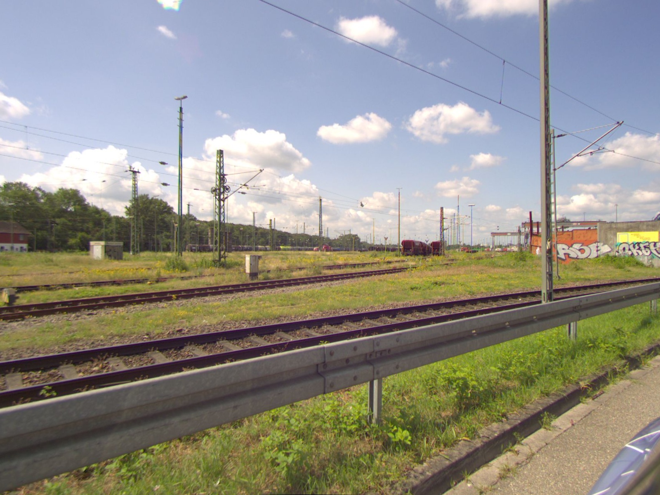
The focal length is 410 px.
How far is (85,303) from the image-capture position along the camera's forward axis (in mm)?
12561

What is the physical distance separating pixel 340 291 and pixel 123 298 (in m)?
7.48

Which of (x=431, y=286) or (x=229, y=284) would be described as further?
(x=229, y=284)

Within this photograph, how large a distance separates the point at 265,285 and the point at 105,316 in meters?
10.0

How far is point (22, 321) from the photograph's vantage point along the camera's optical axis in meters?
9.50

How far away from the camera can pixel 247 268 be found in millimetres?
22865

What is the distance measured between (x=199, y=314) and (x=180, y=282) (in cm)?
1011

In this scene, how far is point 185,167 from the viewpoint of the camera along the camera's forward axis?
1101 inches

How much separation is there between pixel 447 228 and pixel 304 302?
218 feet

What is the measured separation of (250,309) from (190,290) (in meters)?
6.30

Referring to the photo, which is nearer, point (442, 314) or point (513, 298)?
point (442, 314)

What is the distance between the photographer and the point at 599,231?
39853 mm

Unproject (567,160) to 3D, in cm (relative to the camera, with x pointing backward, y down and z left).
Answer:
(-2111, -419, -1187)

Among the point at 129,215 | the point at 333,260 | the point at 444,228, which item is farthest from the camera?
the point at 444,228

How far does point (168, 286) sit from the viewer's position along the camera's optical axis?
704 inches

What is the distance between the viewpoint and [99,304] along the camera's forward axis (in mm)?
11440

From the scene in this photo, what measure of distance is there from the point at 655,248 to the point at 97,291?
1659 inches

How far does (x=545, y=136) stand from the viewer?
32.0ft

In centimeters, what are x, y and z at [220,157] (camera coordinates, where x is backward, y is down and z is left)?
(-3132, -669, 852)

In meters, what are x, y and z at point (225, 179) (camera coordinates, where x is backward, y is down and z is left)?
(-32.10, -5.22, 8.35)

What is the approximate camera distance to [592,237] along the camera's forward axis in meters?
40.3

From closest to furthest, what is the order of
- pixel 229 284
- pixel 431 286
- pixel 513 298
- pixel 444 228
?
pixel 513 298 → pixel 431 286 → pixel 229 284 → pixel 444 228

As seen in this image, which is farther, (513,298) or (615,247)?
(615,247)
